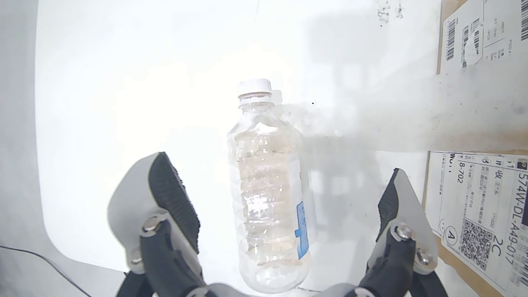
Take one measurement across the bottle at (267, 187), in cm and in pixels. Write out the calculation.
True size ~ 17.7 cm
Opposite edges: (259, 78), (276, 292)
Size in the image = sqrt((276 - 259)**2 + (292 - 78)**2) = 215 px
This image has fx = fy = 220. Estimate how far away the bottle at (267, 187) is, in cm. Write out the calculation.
Depth = focal length * true size / size in the image = 220 * 17.7 / 215 = 18.1 cm
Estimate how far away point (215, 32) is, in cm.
21.9
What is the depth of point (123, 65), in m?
0.23
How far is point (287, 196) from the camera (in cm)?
17.6
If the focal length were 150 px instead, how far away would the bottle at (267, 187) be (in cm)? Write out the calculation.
Depth = focal length * true size / size in the image = 150 * 17.7 / 215 = 12.3 cm
